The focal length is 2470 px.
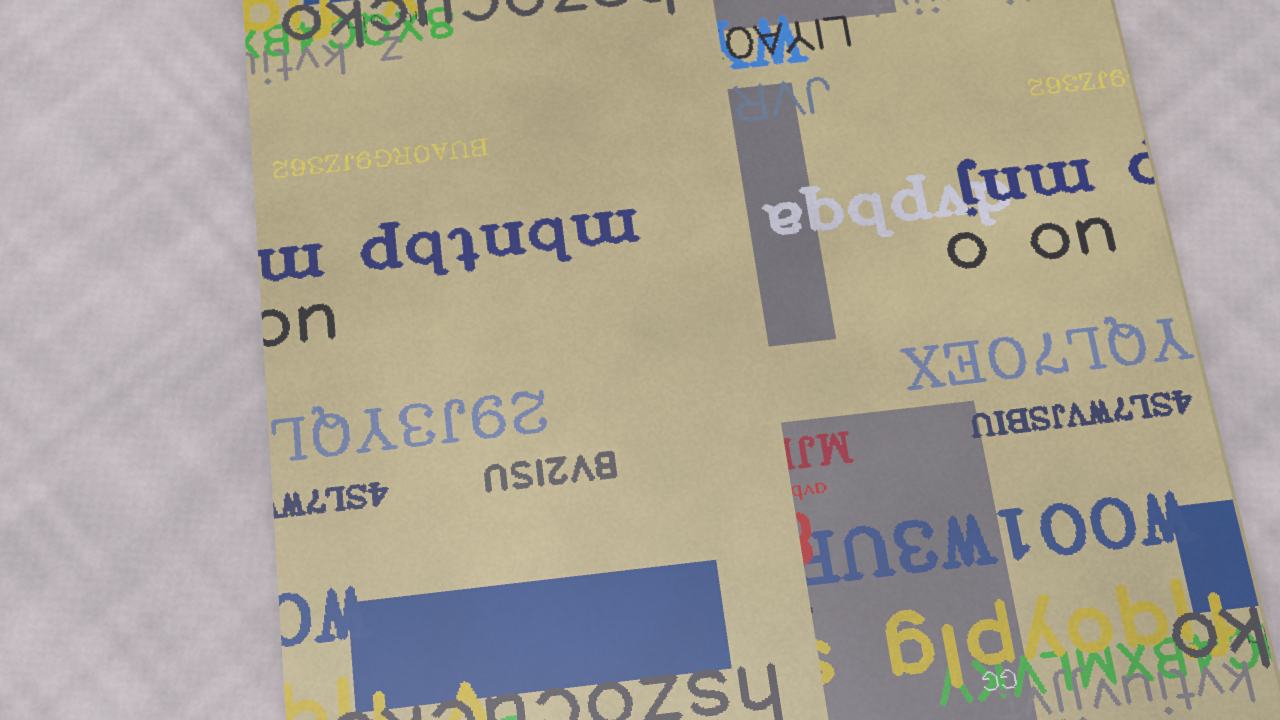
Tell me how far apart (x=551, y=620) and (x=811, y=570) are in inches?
1.83

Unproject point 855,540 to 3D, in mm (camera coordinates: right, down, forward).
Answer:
(38, 32, 437)

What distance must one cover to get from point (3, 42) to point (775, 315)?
6.80 inches

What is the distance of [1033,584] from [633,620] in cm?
7.0

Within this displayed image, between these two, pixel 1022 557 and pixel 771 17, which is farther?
pixel 771 17

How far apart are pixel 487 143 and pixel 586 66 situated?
26mm

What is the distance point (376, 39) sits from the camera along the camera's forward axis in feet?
1.588

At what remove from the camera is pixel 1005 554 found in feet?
1.429

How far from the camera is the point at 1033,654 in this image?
42.7cm

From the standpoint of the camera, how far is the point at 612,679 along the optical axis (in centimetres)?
42.6

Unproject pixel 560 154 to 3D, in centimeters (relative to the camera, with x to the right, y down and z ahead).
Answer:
(-1.5, -3.9, 47.2)

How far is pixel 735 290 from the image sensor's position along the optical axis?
459 mm

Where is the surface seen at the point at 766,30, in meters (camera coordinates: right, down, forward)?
(0.025, -0.065, 0.484)

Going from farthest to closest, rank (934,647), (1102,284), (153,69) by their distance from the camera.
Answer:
(153,69) > (1102,284) > (934,647)

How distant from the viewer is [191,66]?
1.651ft

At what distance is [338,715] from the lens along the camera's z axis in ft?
1.390

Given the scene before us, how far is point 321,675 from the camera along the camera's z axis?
42.7 cm

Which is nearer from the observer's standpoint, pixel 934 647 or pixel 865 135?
pixel 934 647

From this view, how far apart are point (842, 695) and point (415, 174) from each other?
12.9cm

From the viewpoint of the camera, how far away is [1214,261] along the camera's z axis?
482 millimetres

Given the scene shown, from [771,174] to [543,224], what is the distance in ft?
0.146

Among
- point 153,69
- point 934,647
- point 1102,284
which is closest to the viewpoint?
point 934,647
